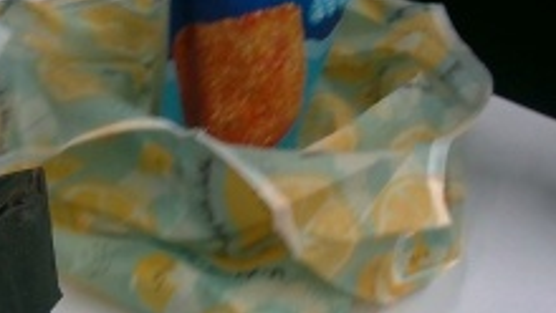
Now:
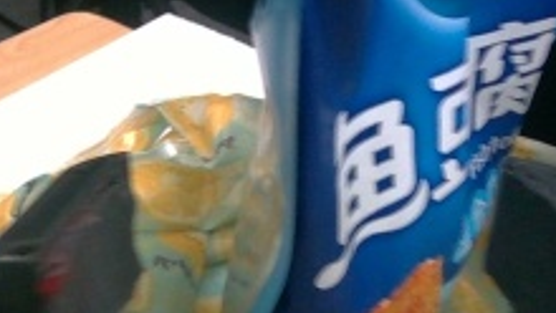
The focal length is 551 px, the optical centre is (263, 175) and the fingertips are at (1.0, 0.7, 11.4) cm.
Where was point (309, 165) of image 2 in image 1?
out of view
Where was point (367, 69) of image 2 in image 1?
out of view
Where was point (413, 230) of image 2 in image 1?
out of view
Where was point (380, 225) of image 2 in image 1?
out of view
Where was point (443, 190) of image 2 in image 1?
out of view
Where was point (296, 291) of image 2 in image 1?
out of view
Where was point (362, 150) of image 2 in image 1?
out of view
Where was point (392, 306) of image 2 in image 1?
[264, 24]
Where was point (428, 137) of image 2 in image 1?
out of view
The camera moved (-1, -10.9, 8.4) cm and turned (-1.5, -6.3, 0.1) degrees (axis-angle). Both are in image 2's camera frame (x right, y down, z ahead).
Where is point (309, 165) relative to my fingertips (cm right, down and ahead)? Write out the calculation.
In image 1: out of view, so can't triangulate
Depth by eye ~ 11.2 cm
Right of the camera = (x - centre x) * depth / focal length = (309 - 263) * 11.2 / 551 = 0.9 cm
Down from the camera = (y - centre y) * depth / focal length = (165 - 175) * 11.2 / 551 = -0.2 cm
From the fingertips = (right, down, depth) - fingertips = (0.9, -0.2, 11.2) - (1.0, 0.7, 11.4) = (-0.1, -0.9, -0.2) cm
Between the fingers? yes
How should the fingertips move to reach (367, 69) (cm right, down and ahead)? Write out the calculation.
In image 1: out of view, so can't triangulate
Depth by eye ~ 11.6 cm
Right of the camera = (x - centre x) * depth / focal length = (367 - 263) * 11.6 / 551 = 2.2 cm
Down from the camera = (y - centre y) * depth / focal length = (69 - 175) * 11.6 / 551 = -2.2 cm
From the fingertips = (right, down, depth) - fingertips = (2.2, -2.2, 11.6) - (1.0, 0.7, 11.4) = (1.2, -2.9, 0.2) cm
Between the fingers? no
